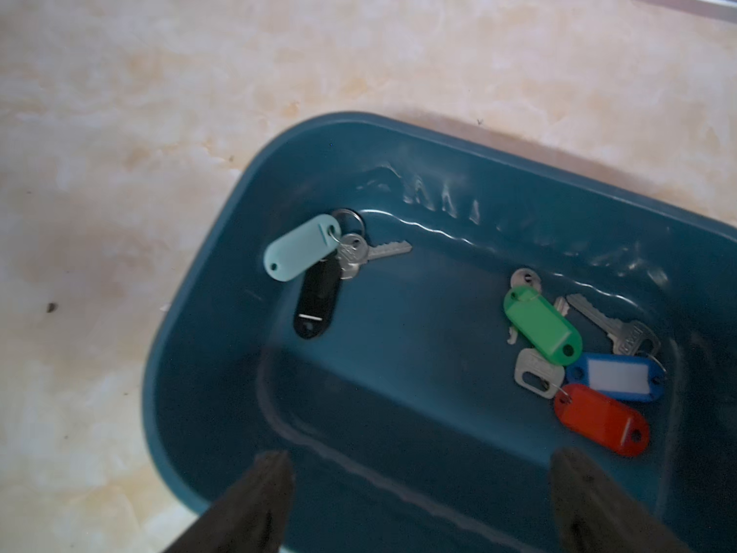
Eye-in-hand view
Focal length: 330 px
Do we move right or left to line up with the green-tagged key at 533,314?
right
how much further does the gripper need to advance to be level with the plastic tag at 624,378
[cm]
7.4cm
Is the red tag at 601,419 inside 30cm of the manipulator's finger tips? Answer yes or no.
yes
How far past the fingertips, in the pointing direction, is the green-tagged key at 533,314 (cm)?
9.5cm
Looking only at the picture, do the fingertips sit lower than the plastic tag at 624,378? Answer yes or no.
yes
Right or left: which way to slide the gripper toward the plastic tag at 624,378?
right
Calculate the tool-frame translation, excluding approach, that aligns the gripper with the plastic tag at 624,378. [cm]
right 10.8cm, down 2.9cm
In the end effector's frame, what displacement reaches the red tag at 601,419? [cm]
right 9.4cm, down 4.3cm, forward 6.1cm
